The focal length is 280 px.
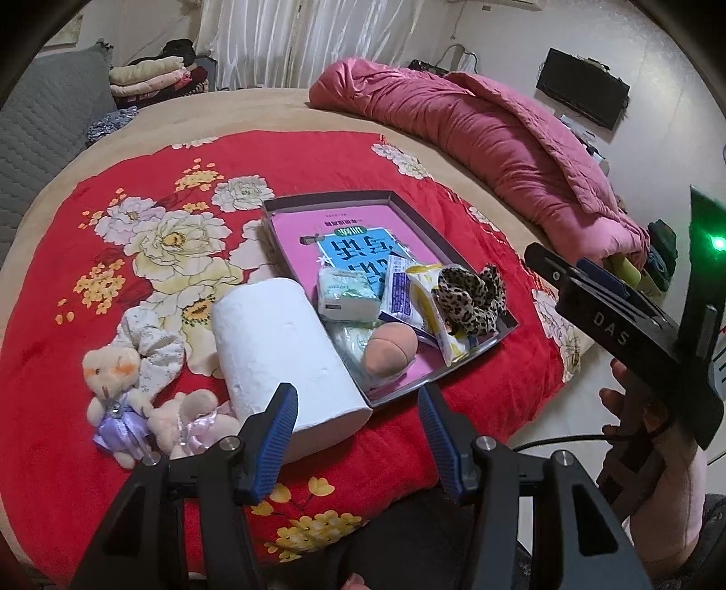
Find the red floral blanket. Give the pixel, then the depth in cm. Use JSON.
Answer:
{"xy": [318, 164], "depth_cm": 52.3}

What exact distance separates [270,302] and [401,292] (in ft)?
0.452

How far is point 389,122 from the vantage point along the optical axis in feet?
2.865

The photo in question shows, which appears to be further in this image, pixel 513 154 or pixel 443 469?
pixel 513 154

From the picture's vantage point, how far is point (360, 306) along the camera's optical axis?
246mm

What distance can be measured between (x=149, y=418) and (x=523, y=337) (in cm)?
43.0

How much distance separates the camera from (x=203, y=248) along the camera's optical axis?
31.6 centimetres

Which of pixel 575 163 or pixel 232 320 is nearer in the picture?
pixel 232 320

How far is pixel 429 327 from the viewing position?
279 mm

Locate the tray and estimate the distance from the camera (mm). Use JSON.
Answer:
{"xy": [355, 219], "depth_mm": 409}

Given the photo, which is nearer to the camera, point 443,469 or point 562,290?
point 443,469

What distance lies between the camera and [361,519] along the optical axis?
0.192 m

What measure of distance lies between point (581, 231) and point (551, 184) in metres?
0.165

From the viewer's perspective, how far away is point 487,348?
285 millimetres

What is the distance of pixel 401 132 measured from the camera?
871 millimetres

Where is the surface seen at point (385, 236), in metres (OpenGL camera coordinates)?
(0.037, 0.120, -0.401)

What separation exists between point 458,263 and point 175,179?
535 millimetres

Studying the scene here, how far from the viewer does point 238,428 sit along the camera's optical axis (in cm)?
14.9

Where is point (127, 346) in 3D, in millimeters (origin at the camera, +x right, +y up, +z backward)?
(-219, -27, -193)
